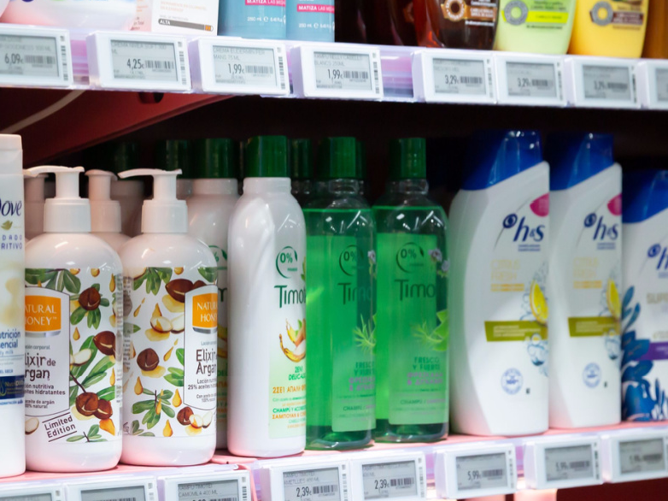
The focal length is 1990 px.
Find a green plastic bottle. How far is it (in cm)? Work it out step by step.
Pixel: (339, 303)
Edges: (339, 137), (339, 448)
Size in the image = 448 − 137 = 311 px
Physical size ≈ 21.1 cm
Distance from the camera = focal length × physical size ÷ size in the image = 1990 × 21.1 ÷ 311 = 135.0 cm
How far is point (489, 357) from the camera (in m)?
1.409
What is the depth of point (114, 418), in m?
1.266
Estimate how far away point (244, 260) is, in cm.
130.1
